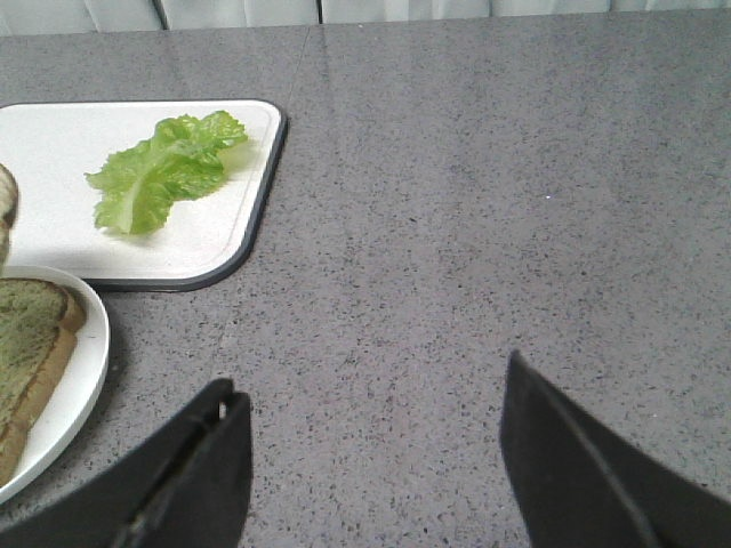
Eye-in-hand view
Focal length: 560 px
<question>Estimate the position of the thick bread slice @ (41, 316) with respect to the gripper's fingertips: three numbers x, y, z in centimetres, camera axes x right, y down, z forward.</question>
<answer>[-19.9, 0.2, 23.2]</answer>
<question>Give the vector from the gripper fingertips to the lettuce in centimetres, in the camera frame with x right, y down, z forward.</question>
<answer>[-15.4, -10.8, 33.7]</answer>
